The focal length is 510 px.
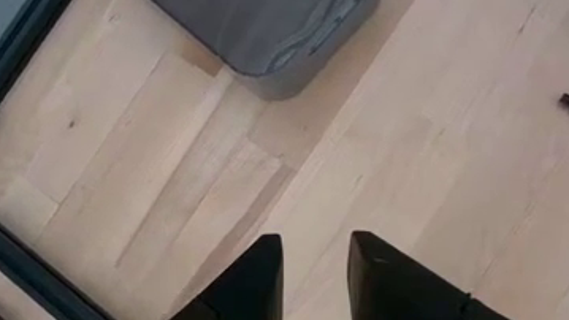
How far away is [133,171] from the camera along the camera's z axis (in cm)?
38.4

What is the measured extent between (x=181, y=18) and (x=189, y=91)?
0.196 ft

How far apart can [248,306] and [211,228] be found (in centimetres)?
30.0

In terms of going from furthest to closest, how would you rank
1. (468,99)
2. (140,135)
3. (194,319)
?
(140,135) → (468,99) → (194,319)

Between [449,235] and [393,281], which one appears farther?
[449,235]

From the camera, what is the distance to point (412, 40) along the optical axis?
14.60 inches

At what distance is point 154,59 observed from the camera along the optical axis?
0.398m

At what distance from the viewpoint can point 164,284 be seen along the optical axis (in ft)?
1.197

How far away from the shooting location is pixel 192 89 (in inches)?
15.31

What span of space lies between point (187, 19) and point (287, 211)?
6.64 inches

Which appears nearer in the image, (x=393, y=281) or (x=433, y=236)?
(x=393, y=281)

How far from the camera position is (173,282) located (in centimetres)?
36.4

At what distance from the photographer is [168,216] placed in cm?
37.4

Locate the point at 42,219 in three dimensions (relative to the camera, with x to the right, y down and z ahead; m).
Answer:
(-0.188, 0.046, 0.387)

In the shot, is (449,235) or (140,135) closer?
(449,235)

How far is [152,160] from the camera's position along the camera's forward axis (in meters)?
0.383

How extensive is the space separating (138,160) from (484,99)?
0.252 metres

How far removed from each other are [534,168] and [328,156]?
0.444ft

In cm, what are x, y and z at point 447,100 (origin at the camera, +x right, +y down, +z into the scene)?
(11.2, -4.1, 36.0)

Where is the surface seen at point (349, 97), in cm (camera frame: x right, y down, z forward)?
(4.6, -4.4, 37.0)

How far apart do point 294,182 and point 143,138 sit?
12.1cm

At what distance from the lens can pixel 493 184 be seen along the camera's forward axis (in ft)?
1.131

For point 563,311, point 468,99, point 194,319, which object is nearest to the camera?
point 194,319
